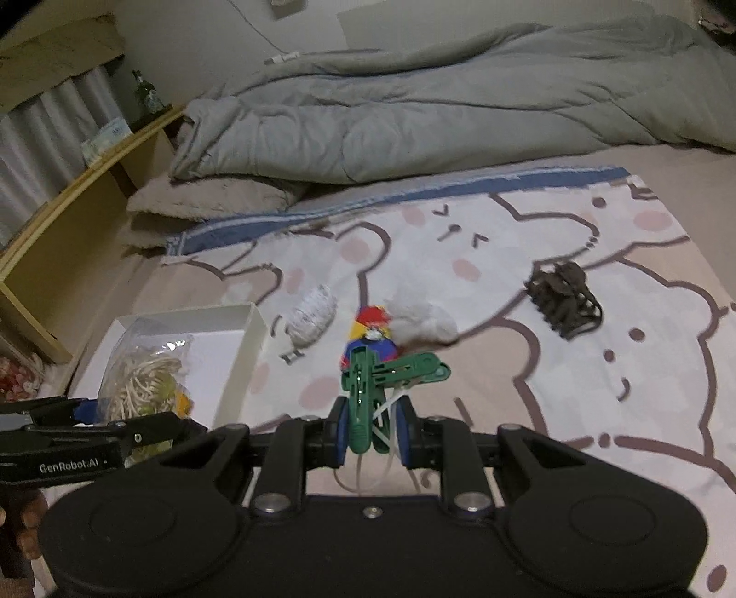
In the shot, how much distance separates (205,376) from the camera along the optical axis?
426 mm

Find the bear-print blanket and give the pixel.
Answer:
(598, 414)

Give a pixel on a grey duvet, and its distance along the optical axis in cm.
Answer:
(437, 111), 60.1 cm

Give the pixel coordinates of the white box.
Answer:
(251, 341)

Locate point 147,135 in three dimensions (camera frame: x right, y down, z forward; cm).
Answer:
(-67.8, -54.9, 74.5)

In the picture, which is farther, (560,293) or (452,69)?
(452,69)

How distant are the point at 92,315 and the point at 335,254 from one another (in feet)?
2.104

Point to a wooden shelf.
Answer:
(78, 184)

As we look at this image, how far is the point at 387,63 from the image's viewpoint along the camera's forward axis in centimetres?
72.0

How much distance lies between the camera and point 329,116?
657mm

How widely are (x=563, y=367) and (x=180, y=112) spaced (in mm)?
1256

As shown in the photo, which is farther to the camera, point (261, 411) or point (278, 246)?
point (278, 246)

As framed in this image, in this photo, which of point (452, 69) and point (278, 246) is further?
point (452, 69)

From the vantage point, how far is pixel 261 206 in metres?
0.672

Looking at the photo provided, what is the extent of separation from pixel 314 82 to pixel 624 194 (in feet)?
2.415

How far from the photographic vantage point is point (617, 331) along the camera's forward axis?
0.973ft

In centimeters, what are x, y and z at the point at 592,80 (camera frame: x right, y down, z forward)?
(46.1, -50.7, 48.3)

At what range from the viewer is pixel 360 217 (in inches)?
20.65

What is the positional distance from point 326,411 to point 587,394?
25.9cm

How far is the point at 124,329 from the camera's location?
0.505m

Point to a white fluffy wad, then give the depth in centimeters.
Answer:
(421, 318), 34.6 centimeters

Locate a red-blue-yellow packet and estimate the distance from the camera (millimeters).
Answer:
(370,331), 383 millimeters

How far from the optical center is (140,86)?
834mm
